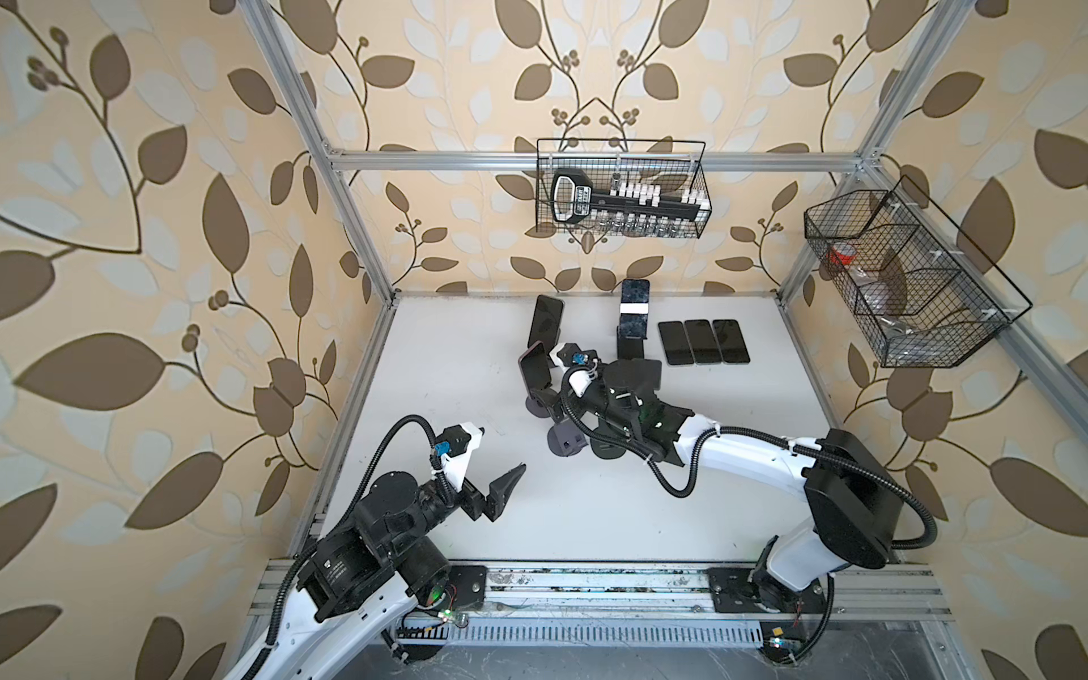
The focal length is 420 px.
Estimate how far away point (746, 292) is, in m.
1.26
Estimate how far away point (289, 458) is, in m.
0.84
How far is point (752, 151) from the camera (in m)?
0.93
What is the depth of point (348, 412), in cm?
104.3
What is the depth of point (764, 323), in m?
1.17
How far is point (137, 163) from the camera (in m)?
0.54
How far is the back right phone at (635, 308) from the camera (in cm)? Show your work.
Edge pixels: (633, 339), (637, 278)
Real size ≈ 15.4 cm
Apparent size = √((637 - 633)² + (339 - 278)²) = 61 px
Distance from the camera = focal length · real size / apparent size = 420 · 15.4 / 61 = 106.0 cm
